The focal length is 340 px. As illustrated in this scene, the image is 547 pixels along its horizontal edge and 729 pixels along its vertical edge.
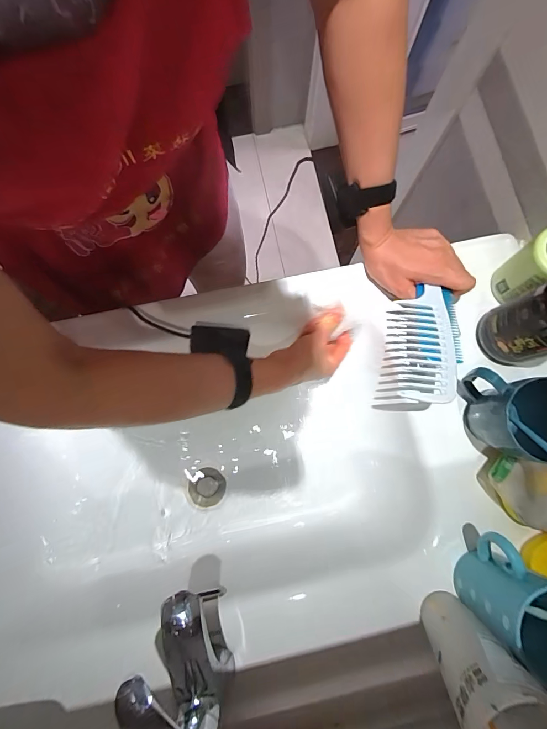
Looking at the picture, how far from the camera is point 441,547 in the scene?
416 millimetres

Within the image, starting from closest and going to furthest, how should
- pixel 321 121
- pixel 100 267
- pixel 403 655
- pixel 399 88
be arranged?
1. pixel 399 88
2. pixel 403 655
3. pixel 100 267
4. pixel 321 121

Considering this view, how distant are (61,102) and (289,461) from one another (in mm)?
497

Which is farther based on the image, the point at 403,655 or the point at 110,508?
the point at 110,508

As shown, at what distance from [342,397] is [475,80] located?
0.505 metres

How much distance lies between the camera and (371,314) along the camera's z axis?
47.3cm

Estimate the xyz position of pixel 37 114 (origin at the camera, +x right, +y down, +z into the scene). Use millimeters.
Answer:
(-121, -129, 176)

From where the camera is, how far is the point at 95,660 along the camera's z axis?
447 mm

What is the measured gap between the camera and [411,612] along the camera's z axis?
396mm

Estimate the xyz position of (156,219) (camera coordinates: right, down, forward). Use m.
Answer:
(-0.152, -0.187, 0.442)

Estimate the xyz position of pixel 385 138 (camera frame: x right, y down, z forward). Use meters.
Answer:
(0.114, -0.228, 0.346)

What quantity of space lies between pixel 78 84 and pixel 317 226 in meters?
1.289

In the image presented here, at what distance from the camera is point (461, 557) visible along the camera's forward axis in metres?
0.401

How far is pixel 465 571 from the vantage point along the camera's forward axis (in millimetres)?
386

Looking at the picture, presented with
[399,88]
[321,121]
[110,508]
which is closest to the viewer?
[399,88]

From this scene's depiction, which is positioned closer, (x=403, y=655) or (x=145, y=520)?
(x=403, y=655)

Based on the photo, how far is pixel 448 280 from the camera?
1.339 ft

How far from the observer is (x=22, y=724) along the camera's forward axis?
427mm

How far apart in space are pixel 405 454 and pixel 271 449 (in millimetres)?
207

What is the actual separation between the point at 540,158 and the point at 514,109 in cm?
8.3

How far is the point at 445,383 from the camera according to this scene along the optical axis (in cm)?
36.7

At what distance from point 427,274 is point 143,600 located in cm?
59.4

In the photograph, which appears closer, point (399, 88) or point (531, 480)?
point (399, 88)
